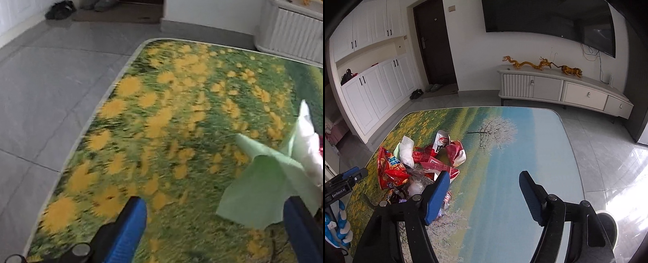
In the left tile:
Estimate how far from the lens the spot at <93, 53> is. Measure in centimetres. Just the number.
140.2
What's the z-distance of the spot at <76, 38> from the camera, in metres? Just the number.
1.579
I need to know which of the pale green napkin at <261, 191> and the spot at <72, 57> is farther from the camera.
spot at <72, 57>
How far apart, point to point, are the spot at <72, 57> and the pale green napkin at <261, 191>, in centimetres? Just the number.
143.1
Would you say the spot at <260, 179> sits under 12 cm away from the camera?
Nope
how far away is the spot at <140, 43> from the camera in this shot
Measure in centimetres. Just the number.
146.9
